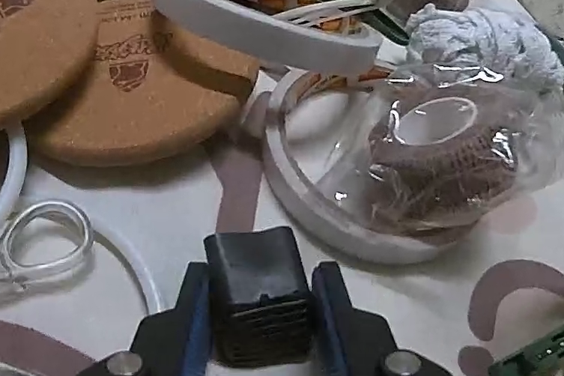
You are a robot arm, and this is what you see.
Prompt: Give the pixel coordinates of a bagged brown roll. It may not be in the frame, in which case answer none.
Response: (436, 156)

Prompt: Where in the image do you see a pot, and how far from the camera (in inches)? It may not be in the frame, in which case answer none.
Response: none

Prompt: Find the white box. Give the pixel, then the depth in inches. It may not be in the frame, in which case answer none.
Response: none

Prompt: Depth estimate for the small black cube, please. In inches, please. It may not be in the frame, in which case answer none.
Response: Approximately 4.0 inches

